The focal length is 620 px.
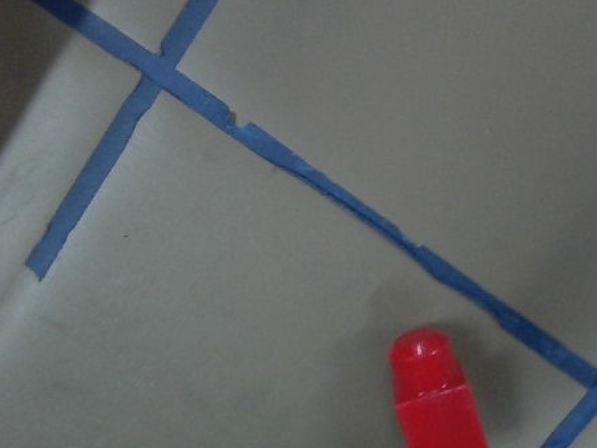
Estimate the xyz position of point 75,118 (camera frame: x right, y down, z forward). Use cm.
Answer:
(-9.2, -4.3, 26.5)

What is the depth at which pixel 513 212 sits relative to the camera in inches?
10.00

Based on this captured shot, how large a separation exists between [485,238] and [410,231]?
0.106 feet

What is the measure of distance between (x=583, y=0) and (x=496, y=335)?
0.14 meters

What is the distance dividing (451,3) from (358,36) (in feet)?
0.13

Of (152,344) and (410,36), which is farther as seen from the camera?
(152,344)

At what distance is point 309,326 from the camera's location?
270mm

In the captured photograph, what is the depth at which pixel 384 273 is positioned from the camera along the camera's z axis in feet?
0.86

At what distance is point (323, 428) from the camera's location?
0.911 feet

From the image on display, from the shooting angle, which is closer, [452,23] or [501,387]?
[452,23]

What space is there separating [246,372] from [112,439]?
0.07m

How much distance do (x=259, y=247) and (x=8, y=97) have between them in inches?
4.72

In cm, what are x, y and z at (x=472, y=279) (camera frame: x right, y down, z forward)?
(7.5, 2.4, 26.0)

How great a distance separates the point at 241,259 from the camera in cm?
26.8

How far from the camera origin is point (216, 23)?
0.25 m

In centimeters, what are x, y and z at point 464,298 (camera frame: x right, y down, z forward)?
(7.2, 3.2, 26.2)

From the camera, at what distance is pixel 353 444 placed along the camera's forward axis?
10.93 inches

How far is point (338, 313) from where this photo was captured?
10.57 inches

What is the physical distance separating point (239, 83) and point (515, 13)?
11.3cm

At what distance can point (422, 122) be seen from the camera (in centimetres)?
25.2

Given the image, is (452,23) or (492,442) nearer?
(452,23)
